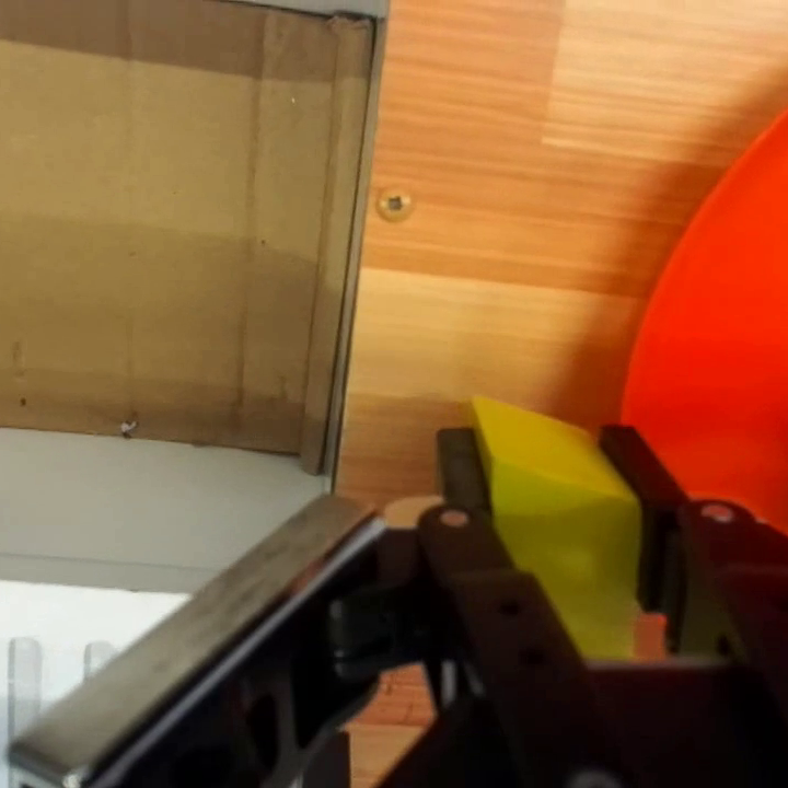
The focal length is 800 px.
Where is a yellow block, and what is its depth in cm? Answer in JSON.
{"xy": [566, 526], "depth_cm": 14.7}
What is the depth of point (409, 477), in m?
0.193
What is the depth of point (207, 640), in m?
0.097
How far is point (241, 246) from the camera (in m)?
0.268
